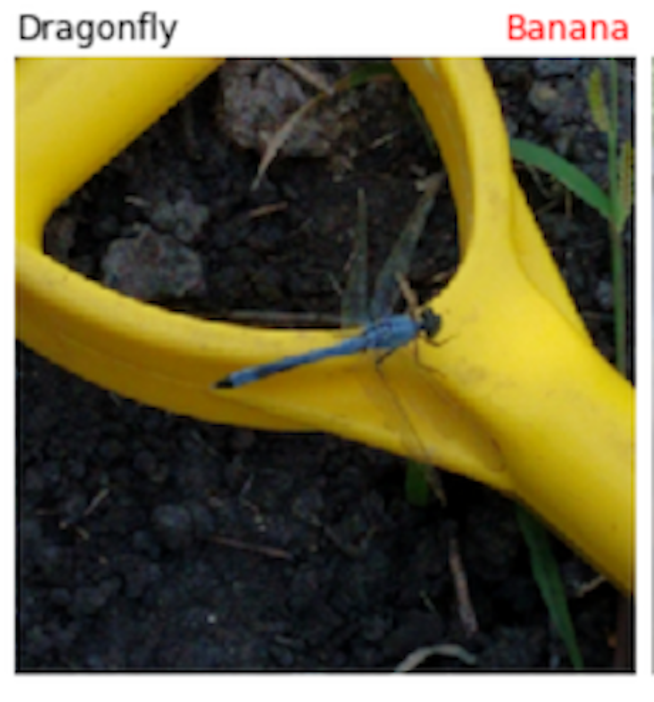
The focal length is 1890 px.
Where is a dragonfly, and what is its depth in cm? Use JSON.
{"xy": [356, 304], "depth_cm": 37.3}
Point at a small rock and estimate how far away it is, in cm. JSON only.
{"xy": [152, 267], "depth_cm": 39.1}
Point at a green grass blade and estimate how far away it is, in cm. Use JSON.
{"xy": [549, 581], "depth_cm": 36.9}
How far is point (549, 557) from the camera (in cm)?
37.1
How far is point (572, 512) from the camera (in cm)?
35.2
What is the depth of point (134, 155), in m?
0.406
